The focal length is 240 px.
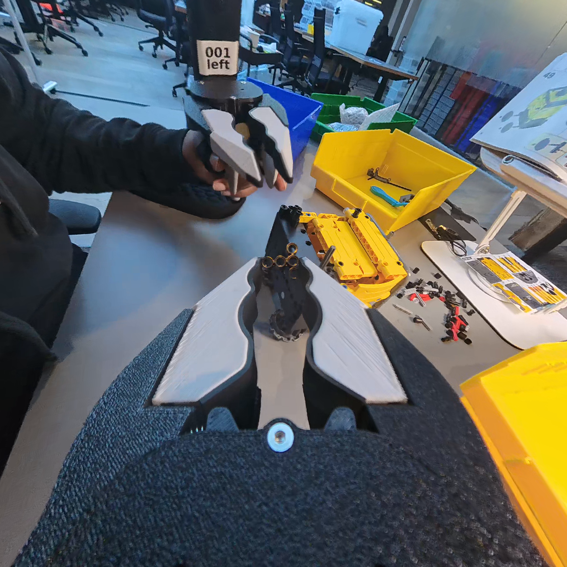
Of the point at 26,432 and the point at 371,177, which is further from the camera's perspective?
the point at 371,177

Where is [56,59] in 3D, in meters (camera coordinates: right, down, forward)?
(-2.587, -2.547, 2.708)

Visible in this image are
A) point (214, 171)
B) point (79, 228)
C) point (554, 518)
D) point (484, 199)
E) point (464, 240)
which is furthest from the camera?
point (484, 199)

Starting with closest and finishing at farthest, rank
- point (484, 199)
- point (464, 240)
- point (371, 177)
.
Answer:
1. point (464, 240)
2. point (371, 177)
3. point (484, 199)

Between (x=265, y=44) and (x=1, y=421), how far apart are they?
2545 mm

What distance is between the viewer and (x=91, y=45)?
11.126 feet

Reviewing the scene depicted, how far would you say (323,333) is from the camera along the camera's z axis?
0.083 meters

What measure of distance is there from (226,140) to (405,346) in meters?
0.197

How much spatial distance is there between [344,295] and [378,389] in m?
0.044

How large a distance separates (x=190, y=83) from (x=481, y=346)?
45.8 cm

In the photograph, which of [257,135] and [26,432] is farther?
[257,135]

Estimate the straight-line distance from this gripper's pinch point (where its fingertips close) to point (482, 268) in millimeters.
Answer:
443

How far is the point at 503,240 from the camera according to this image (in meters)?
2.118

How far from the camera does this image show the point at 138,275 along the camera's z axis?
0.907 feet

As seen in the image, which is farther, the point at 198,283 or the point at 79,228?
the point at 79,228

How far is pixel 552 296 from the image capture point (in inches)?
17.03

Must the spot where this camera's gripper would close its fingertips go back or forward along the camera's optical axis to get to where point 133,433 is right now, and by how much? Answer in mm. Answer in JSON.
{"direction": "back", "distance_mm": 97}

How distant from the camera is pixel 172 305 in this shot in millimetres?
260

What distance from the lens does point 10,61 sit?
260mm

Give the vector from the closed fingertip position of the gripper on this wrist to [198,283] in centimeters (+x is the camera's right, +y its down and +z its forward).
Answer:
(-10.3, 1.5, 13.3)

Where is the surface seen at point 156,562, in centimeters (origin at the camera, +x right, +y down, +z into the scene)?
(-2.0, 4.3, 3.7)

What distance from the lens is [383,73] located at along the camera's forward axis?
2777 mm

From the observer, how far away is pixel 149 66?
3308 millimetres

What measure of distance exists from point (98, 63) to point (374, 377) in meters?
4.629

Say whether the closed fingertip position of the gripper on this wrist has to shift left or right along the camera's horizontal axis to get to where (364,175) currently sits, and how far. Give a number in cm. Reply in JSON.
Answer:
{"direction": "right", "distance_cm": 21.0}

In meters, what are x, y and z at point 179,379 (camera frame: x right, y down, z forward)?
(-0.029, 0.027, 0.067)

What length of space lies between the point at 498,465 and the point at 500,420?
38 mm
